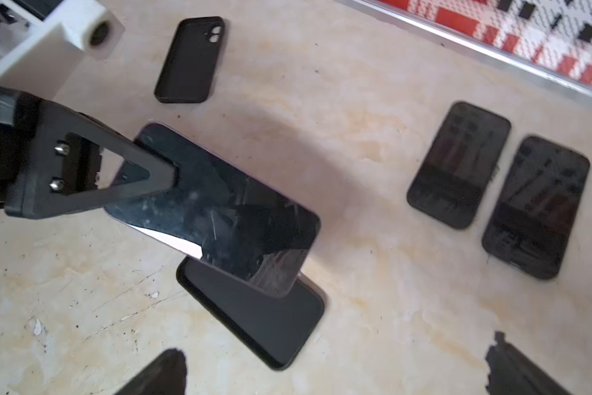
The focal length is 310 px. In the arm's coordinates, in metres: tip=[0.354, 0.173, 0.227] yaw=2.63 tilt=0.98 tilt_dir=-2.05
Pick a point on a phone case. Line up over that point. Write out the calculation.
Phone case: at (266, 324)
Going straight down, the gripper lands at: (346, 379)
Error right in the picture ≈ -0.076 m
Error up in the picture ≈ 0.045 m
Picture right, in the arm's axes = (cos(yaw), sin(yaw)) = (cos(2.63), sin(2.63)) = (-0.872, 0.490)
Picture up, in the arm's axes = (-sin(yaw), cos(yaw)) = (-0.490, -0.872)
Move = error right × picture right + error up × picture up = -0.076 × (-0.872, 0.490) + 0.045 × (-0.490, -0.872) = (0.044, -0.076) m
New position = tip + move = (0.354, 0.173) + (0.044, -0.076) = (0.398, 0.097) m
Length of the move = √(0.044² + (-0.076)²) = 0.088 m
Lined up already (within 0.02 m)? 0.088 ≥ 0.02, so no
